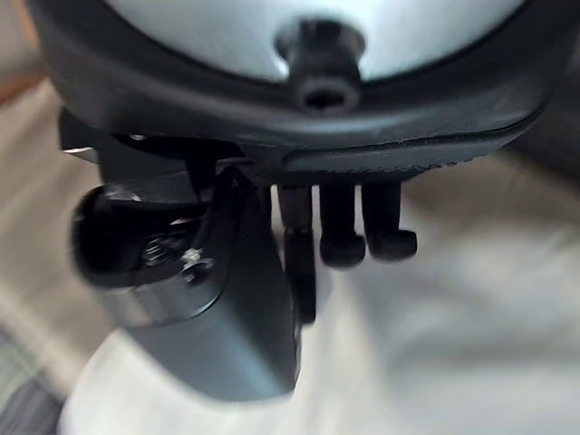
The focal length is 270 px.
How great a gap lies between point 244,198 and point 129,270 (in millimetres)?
30

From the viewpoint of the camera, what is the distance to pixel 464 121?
0.177ft

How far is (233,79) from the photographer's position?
48 mm

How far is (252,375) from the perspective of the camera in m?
0.081

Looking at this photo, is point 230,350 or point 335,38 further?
point 230,350

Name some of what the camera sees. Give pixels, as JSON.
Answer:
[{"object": "white quilt", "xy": [471, 344]}]

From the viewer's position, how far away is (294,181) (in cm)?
9.2

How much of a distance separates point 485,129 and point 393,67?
2.8 cm

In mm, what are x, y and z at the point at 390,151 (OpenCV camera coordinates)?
(23, -17, 65)

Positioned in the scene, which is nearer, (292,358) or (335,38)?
(335,38)

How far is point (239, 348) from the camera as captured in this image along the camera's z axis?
2.86 inches

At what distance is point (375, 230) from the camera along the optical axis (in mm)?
128

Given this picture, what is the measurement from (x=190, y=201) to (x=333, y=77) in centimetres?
4.1

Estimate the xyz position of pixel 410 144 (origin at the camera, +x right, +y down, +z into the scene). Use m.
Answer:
(0.027, -0.018, 0.063)

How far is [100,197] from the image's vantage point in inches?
2.69

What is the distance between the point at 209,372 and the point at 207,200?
0.164ft

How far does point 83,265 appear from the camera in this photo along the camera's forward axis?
58 mm

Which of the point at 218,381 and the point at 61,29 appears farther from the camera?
the point at 218,381
